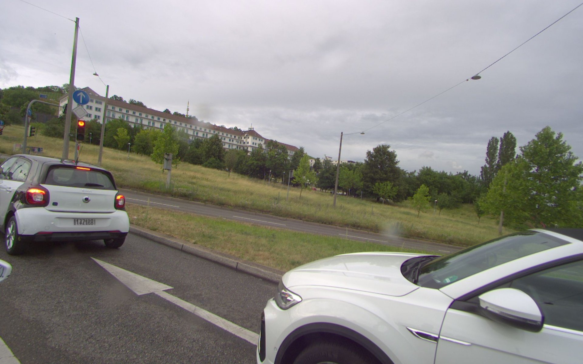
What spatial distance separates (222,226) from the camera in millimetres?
10583

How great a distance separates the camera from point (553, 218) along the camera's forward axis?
2522 cm

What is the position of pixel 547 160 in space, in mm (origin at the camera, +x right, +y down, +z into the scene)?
(21583, -2448, 25338)

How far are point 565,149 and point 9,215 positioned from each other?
3428cm

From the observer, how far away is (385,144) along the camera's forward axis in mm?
77208

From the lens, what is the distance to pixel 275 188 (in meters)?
56.5

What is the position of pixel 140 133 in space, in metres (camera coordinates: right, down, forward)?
(-38.07, -13.59, 74.89)

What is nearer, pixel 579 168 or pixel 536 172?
pixel 579 168

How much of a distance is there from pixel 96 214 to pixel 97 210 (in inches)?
2.8

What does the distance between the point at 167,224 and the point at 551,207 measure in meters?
29.2

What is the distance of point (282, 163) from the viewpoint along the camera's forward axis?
79.1 meters

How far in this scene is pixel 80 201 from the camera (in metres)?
4.93

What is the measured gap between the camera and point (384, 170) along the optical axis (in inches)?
2936

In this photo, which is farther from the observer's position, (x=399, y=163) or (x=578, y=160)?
(x=399, y=163)

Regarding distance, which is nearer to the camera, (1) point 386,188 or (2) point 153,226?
(2) point 153,226

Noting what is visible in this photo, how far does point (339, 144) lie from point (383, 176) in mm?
34277

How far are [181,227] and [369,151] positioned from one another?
73357 mm

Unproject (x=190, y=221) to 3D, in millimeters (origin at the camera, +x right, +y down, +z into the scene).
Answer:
(-3676, 1075, 10744)

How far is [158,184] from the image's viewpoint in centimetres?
2147

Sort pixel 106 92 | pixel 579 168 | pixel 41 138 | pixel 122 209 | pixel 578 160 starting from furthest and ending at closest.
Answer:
1. pixel 41 138
2. pixel 106 92
3. pixel 578 160
4. pixel 579 168
5. pixel 122 209

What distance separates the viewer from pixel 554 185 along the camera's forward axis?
25.4 metres

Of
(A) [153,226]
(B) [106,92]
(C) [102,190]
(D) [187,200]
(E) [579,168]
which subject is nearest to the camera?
(C) [102,190]

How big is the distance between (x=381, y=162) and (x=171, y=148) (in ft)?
166
